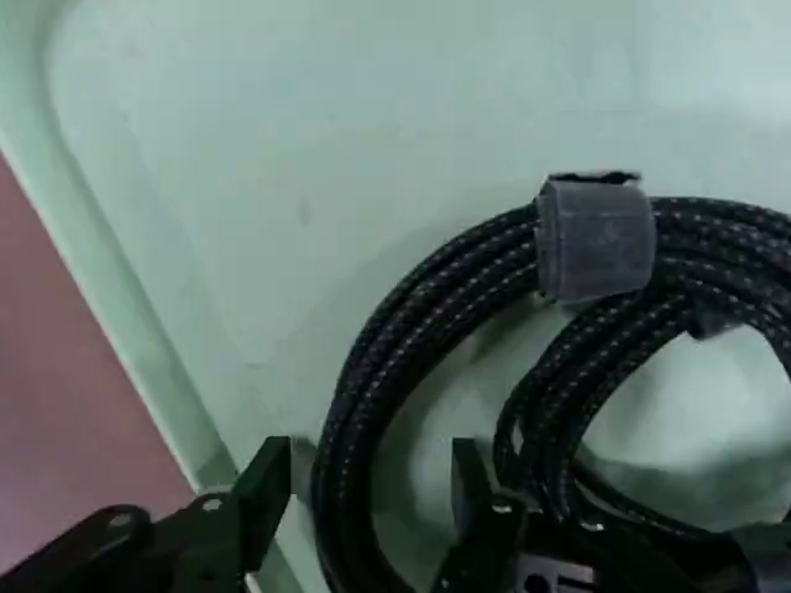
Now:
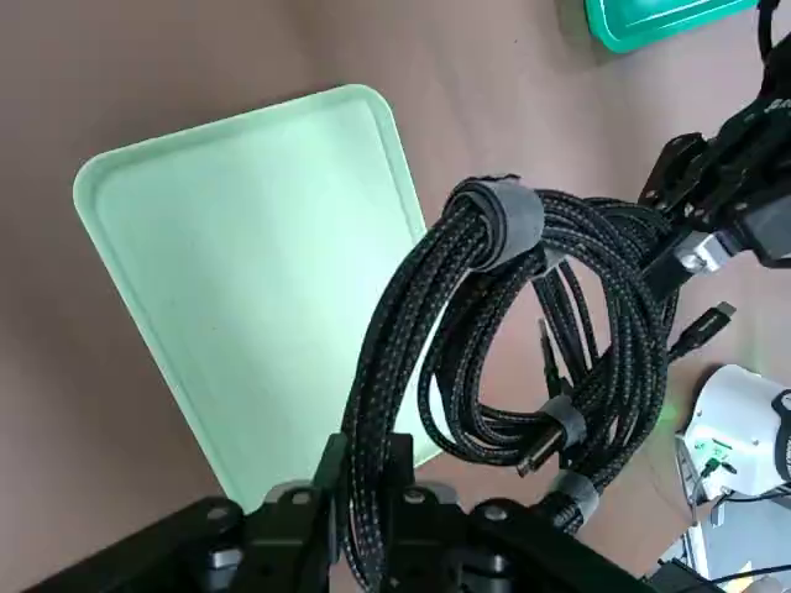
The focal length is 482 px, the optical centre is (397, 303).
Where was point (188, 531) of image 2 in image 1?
on the gripper
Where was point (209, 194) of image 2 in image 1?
[352, 51]
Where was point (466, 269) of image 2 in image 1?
moved
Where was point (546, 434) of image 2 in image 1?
moved
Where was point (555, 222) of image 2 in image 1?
moved
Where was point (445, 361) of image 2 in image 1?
moved
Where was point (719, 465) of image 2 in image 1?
out of view
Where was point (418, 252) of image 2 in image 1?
moved
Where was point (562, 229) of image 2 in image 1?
moved
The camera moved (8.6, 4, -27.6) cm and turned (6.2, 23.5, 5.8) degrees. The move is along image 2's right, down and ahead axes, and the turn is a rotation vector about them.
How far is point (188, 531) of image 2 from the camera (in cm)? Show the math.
Match in image 1: it moves with the camera, so can't triangulate
Estimated depth ≈ 9.6 cm
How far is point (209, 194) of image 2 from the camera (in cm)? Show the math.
Match in image 1: (352, 51)
Lens distortion: small
Without the rotation = (352, 51) rotated by (-6.2, -23.5, -5.8) degrees = (114, 101)
Disparity in x = 114 - 209 = -95 px
Pixels from centre = 114 - 397 = -283 px
Depth = (focal length · move right - pixels from centre · move ahead) / disparity = (482 · 8.6 - (-283) · (-27.6)) / (-95) = (4145.2 - 7810.8) / (-95) = -3665.6 / (-95) = 38.6 cm
